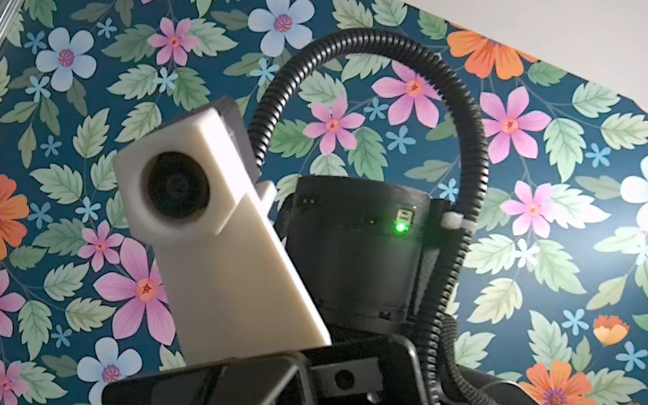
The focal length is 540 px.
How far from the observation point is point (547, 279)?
0.802m

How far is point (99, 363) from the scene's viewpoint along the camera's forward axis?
0.650 meters

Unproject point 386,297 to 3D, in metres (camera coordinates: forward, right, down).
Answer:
(0.242, 0.023, 0.037)

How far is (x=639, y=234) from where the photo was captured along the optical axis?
83.8 centimetres

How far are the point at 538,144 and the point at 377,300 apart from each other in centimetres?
64.5

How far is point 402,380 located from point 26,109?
27.74 inches

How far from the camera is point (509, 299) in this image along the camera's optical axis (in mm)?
787

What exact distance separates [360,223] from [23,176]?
60.6 centimetres

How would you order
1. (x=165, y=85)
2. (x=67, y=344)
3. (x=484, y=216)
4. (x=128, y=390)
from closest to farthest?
(x=128, y=390), (x=67, y=344), (x=165, y=85), (x=484, y=216)

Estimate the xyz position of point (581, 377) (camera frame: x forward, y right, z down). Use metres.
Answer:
(0.786, 0.292, 0.205)

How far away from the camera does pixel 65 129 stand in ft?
2.320

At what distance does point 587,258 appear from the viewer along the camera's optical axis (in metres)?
0.818

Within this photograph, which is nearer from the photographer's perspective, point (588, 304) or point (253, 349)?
point (253, 349)

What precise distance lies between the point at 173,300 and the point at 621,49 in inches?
33.51

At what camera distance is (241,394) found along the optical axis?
0.483ft

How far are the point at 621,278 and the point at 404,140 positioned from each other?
29.8cm

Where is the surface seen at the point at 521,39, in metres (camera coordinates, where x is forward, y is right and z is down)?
(0.886, 0.234, -0.191)

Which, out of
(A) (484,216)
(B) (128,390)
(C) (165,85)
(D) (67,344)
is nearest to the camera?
(B) (128,390)

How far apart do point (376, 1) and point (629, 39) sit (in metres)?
0.321

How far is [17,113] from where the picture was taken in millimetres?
697

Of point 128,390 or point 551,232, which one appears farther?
point 551,232

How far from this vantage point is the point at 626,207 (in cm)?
84.2

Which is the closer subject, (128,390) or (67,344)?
(128,390)
